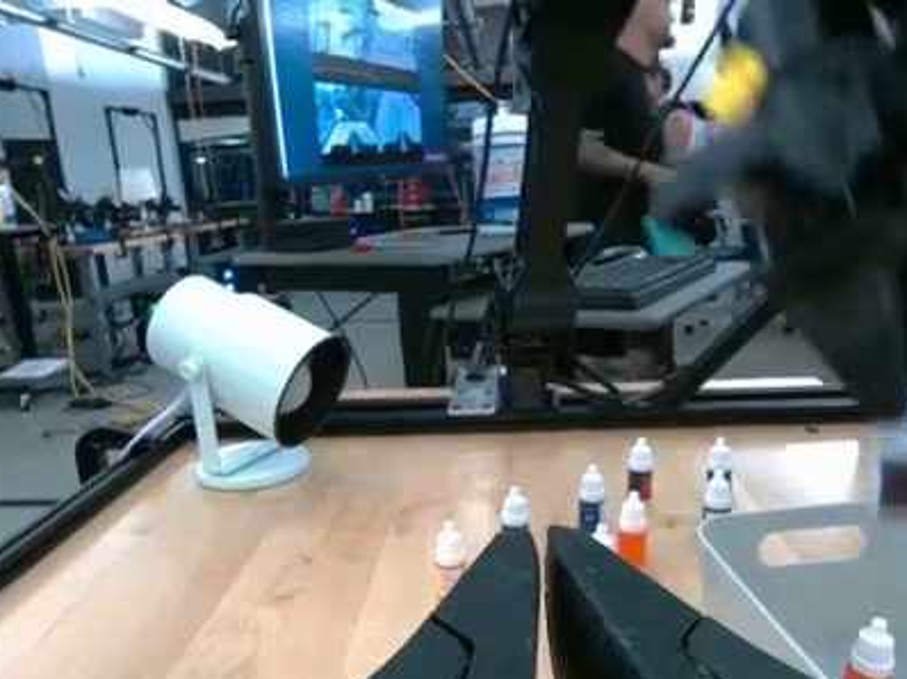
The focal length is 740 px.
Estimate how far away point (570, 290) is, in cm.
71.0
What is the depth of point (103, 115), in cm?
422.7
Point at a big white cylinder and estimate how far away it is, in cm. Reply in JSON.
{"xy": [272, 361], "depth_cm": 58.3}
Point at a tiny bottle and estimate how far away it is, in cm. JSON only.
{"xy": [871, 661], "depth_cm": 31.5}
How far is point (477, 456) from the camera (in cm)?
69.6
